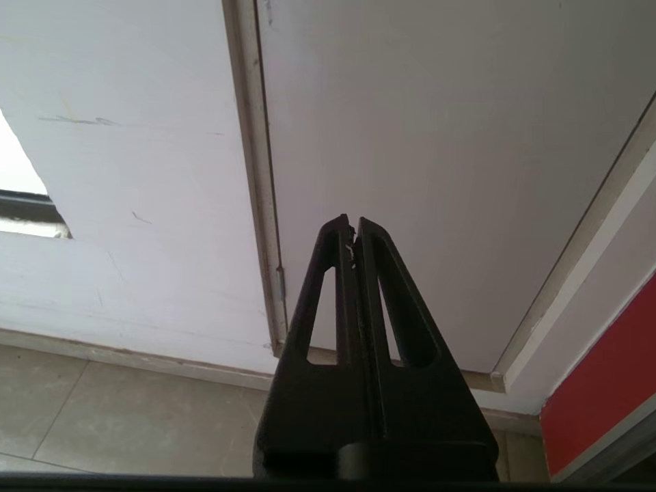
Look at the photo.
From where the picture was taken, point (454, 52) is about 54.9 cm away.
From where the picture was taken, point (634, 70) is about 53.7 cm away.
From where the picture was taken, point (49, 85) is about 62.3 cm away.
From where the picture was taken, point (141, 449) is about 109.8 cm away.
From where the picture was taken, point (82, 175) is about 74.3 cm away.
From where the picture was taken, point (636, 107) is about 56.9 cm away.
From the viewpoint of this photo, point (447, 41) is 54.0 cm away.
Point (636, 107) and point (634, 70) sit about 5.2 cm from each other.
